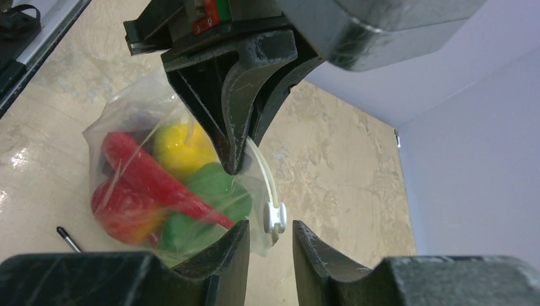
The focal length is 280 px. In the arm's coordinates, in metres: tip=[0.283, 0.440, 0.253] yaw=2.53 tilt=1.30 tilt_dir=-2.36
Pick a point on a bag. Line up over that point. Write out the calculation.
Bag: pixel (169, 202)
Where the gripper would land: (270, 224)
Offset right in the image ≈ -0.034 m
Offset up in the image ≈ 0.037 m
Image right, in the arm's axes = (cos(yaw), sin(yaw)) = (cos(2.53), sin(2.53)) = (-0.819, 0.574)
Image up, in the arm's axes = (-sin(yaw), cos(yaw)) = (-0.574, -0.819)
Move = offset right × image right + offset up × image up = -0.034 × (-0.819, 0.574) + 0.037 × (-0.574, -0.819) = (0.007, -0.050) m
New position = tip + move = (0.283, 0.440) + (0.007, -0.050) = (0.290, 0.390) m
Distance to move = √(0.007² + (-0.050)²) = 0.050 m
Lined up to begin with (within 0.02 m)? 0.050 ≥ 0.02, so no
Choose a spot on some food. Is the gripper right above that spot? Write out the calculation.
Food: pixel (184, 152)
Where the gripper would land: (270, 224)
Offset right in the image ≈ -0.029 m
Offset up in the image ≈ 0.082 m
Image right, in the arm's axes = (cos(yaw), sin(yaw)) = (cos(2.53), sin(2.53)) = (-0.819, 0.574)
Image up, in the arm's axes = (-sin(yaw), cos(yaw)) = (-0.574, -0.819)
Move = offset right × image right + offset up × image up = -0.029 × (-0.819, 0.574) + 0.082 × (-0.574, -0.819) = (-0.023, -0.084) m
New position = tip + move = (0.283, 0.440) + (-0.023, -0.084) = (0.260, 0.356) m
Distance to move = √((-0.023)² + (-0.084)²) = 0.087 m
Lined up (within 0.02 m)? 0.087 ≥ 0.02, so no
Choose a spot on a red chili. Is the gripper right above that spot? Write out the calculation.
Red chili: pixel (132, 162)
Where the gripper would land: (270, 224)
Offset right in the image ≈ -0.067 m
Offset up in the image ≈ 0.070 m
Image right, in the arm's axes = (cos(yaw), sin(yaw)) = (cos(2.53), sin(2.53)) = (-0.819, 0.574)
Image up, in the arm's axes = (-sin(yaw), cos(yaw)) = (-0.574, -0.819)
Move = offset right × image right + offset up × image up = -0.067 × (-0.819, 0.574) + 0.070 × (-0.574, -0.819) = (0.015, -0.096) m
New position = tip + move = (0.283, 0.440) + (0.015, -0.096) = (0.298, 0.344) m
Distance to move = √(0.015² + (-0.096)²) = 0.097 m
Lined up (within 0.02 m)? 0.097 ≥ 0.02, so no
